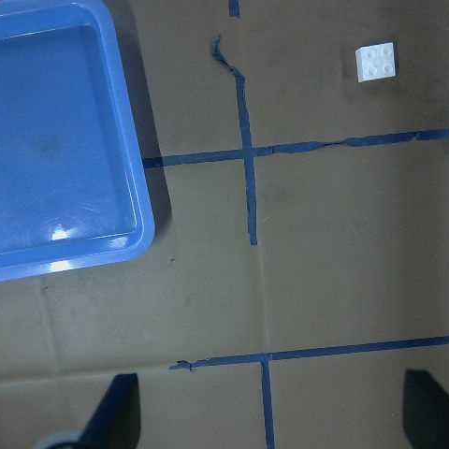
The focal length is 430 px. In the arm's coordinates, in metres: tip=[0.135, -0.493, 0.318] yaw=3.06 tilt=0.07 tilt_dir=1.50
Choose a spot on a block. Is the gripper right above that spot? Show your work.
Block: pixel (375, 60)
Where the gripper would land: (248, 230)
Gap right in the picture ≈ 0.126 m
Gap up in the picture ≈ 0.173 m
Picture right, in the arm's axes = (cos(yaw), sin(yaw)) = (cos(3.06), sin(3.06)) = (-0.997, 0.082)
Picture up, in the arm's axes = (-sin(yaw), cos(yaw)) = (-0.082, -0.997)
Move = gap right × picture right + gap up × picture up = 0.126 × (-0.997, 0.082) + 0.173 × (-0.082, -0.997) = (-0.140, -0.162) m
Target = tip + move = (0.135, -0.493) + (-0.140, -0.162) = (-0.005, -0.655) m
Distance to move = √((-0.140)² + (-0.162)²) = 0.214 m
Lined up (within 0.02 m)? 0.214 ≥ 0.02, so no
